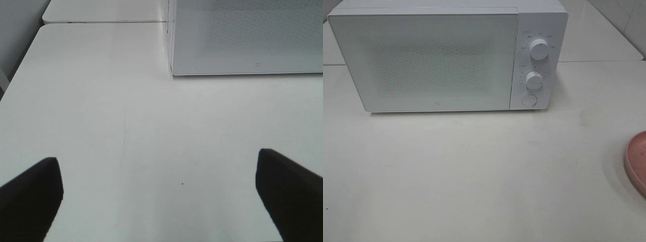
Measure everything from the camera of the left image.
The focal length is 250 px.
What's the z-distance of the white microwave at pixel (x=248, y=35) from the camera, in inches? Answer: 18.2 in.
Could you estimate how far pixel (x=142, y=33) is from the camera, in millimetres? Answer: 661 mm.
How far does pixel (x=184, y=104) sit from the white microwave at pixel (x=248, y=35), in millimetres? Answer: 172 mm.
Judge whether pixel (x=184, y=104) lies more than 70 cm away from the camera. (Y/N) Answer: N.
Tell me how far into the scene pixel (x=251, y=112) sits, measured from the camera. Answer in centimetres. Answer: 47.7 cm.
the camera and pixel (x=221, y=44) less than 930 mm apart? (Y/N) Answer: Y.
